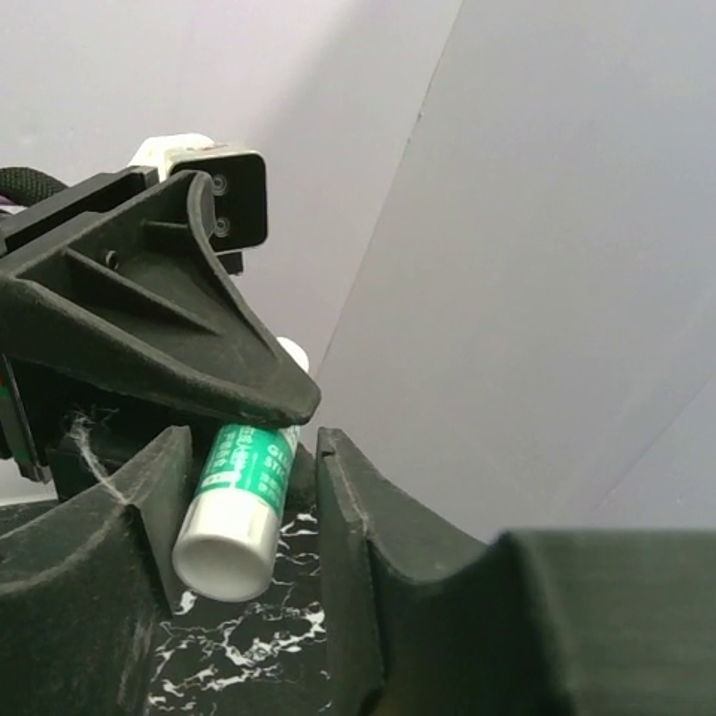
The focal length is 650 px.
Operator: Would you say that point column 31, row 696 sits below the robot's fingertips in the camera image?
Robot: Yes.
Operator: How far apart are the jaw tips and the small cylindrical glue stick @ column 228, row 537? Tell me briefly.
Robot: I estimate 0.033 m.
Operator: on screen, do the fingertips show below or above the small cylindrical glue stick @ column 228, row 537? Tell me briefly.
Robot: In the photo, the fingertips are above the small cylindrical glue stick @ column 228, row 537.
